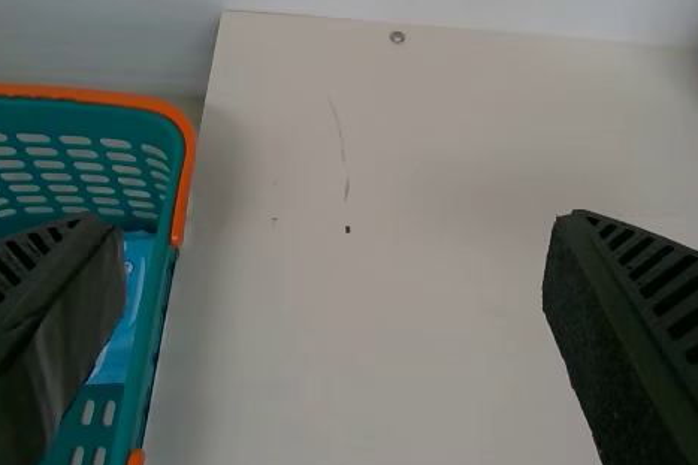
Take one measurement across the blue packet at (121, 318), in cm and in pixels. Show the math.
Real size ≈ 13.5 cm
Edges: (105, 383), (143, 232)
Size in the image = sqrt((143 - 105)^2 + (383 - 232)^2) = 156 px
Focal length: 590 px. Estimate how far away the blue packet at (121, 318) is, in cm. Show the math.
Distance = focal length * real size / size in the image = 590 * 13.5 / 156 = 51.1 cm
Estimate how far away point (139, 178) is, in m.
0.52
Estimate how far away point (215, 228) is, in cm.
45.1
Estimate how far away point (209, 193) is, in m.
0.47
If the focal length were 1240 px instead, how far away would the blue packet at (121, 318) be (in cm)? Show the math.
Distance = focal length * real size / size in the image = 1240 * 13.5 / 156 = 107.3 cm
